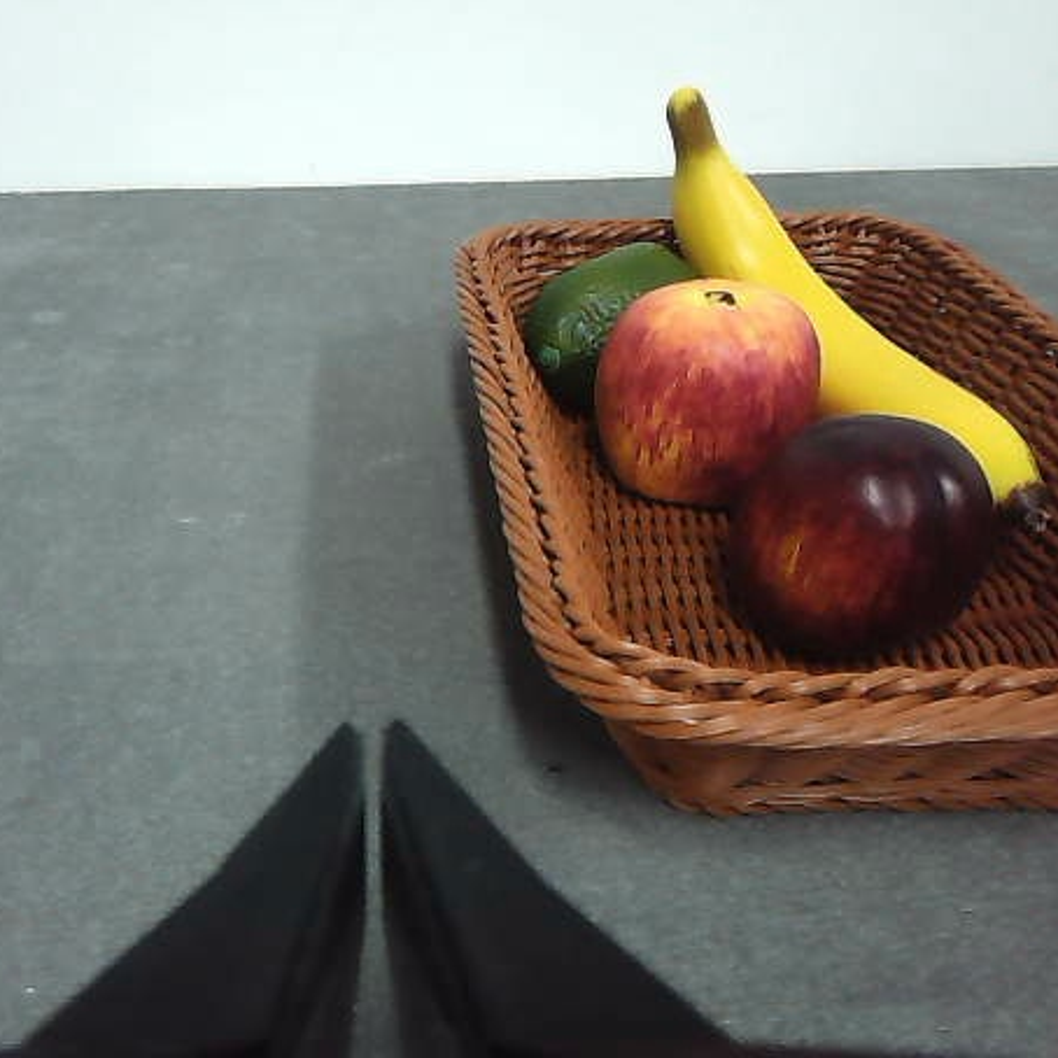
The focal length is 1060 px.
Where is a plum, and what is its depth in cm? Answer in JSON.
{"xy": [863, 534], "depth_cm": 26.0}
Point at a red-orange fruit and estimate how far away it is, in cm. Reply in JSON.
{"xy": [704, 390], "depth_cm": 31.9}
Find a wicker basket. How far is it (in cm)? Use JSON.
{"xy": [590, 616], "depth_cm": 22.9}
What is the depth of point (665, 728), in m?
0.208
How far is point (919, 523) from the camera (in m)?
0.258
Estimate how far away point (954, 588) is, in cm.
26.5
